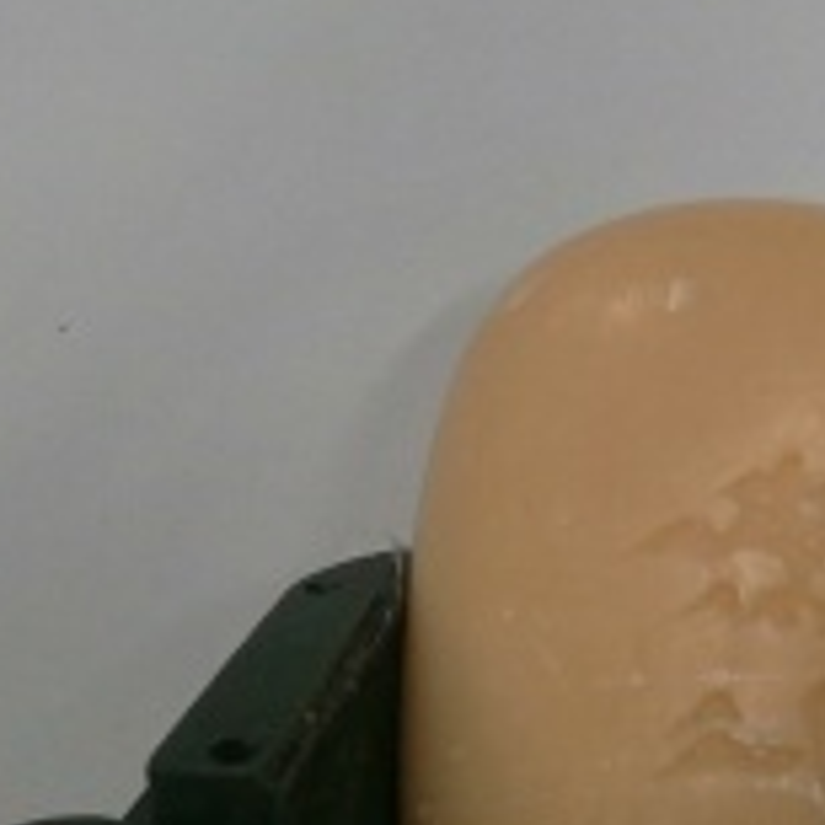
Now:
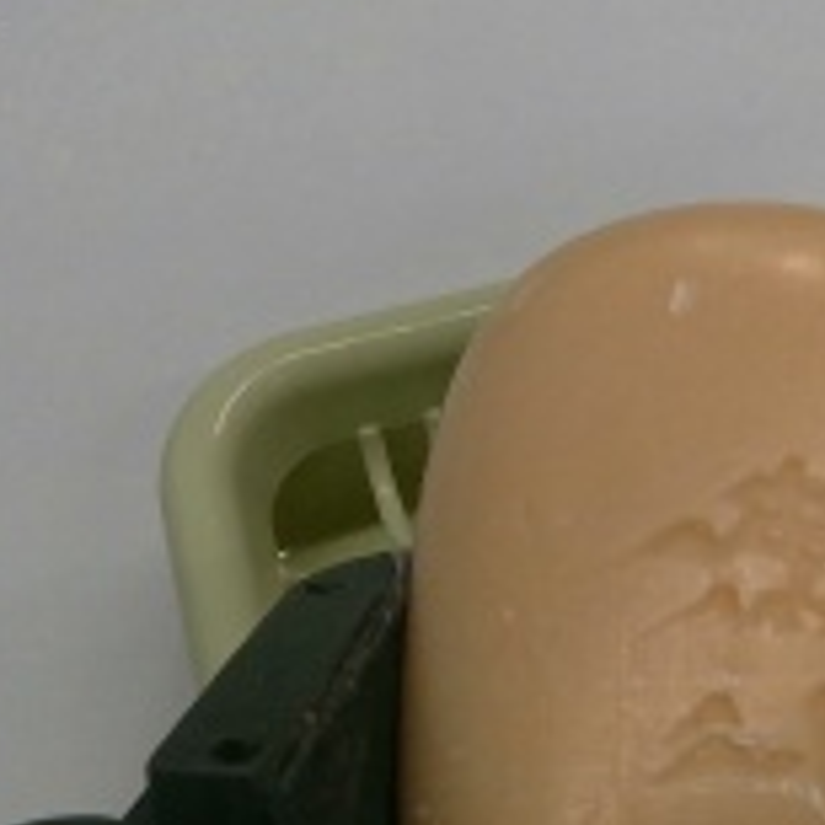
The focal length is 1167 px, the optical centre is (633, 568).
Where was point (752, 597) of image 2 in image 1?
moved
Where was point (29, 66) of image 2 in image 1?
out of view
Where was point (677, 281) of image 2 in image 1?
moved
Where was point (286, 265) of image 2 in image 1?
out of view
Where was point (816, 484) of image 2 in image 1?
moved
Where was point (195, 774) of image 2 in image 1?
on the gripper
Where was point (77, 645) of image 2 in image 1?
out of view
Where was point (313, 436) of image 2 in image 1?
out of view
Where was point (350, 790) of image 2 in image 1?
on the gripper
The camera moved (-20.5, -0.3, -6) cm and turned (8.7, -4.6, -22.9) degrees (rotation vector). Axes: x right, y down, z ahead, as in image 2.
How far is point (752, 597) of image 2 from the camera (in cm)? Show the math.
Match in image 1: it moved, so can't triangulate
Depth ≈ 7.7 cm
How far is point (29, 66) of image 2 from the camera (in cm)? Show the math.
Match in image 1: out of view, so can't triangulate
Depth ≈ 20.6 cm
